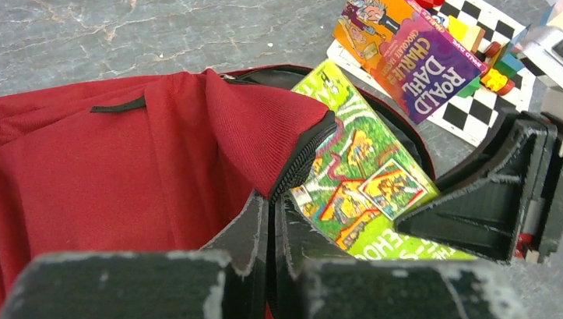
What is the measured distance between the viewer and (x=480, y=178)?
9.30 inches

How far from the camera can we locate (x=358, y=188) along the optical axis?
28.3 cm

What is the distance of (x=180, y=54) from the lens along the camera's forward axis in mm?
461

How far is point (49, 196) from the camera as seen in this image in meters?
0.326

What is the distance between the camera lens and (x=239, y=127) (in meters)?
0.150

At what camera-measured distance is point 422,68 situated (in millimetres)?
441

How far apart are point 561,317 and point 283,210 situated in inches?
20.28

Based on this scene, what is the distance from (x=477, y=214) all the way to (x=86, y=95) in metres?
0.402

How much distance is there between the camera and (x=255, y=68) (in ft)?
1.574

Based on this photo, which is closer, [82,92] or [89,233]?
[89,233]

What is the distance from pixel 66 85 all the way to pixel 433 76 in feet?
1.474

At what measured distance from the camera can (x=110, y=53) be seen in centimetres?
43.9

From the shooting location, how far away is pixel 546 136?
0.207 m

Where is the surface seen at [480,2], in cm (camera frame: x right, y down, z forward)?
(39.1, -30.7, 65.1)

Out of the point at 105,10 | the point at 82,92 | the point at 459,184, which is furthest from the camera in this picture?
the point at 105,10

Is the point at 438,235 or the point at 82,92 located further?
the point at 82,92

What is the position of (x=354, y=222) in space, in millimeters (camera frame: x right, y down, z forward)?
(62, 54, 290)

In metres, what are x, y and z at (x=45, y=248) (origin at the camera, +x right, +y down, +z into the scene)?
(-0.224, 0.084, 0.316)

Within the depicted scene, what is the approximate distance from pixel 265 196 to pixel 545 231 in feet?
0.675

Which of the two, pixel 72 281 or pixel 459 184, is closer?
pixel 72 281

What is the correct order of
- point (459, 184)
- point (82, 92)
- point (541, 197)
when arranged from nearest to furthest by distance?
point (541, 197) < point (459, 184) < point (82, 92)

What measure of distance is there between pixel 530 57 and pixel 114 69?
0.439 meters

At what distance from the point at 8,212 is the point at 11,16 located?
0.276 meters
